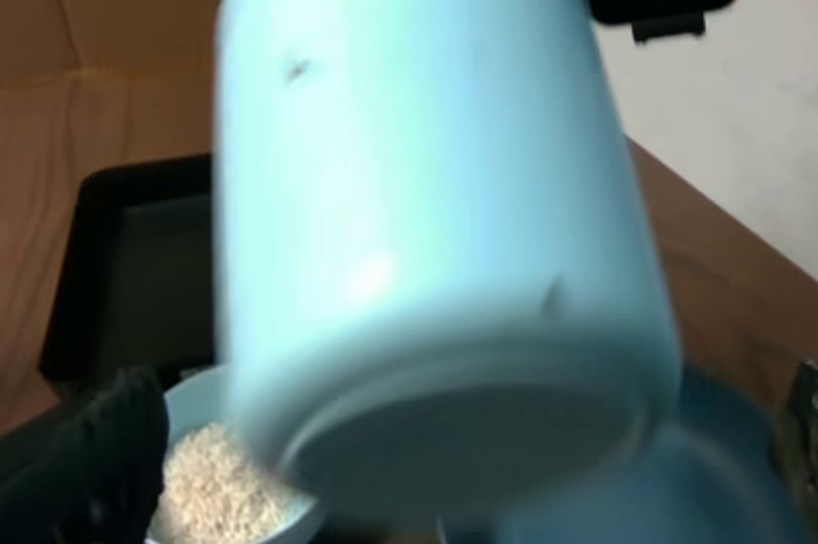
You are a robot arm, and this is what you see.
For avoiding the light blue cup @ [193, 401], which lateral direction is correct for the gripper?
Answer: right
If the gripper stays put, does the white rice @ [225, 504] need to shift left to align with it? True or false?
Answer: false
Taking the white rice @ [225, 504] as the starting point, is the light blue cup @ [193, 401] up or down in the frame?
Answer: up
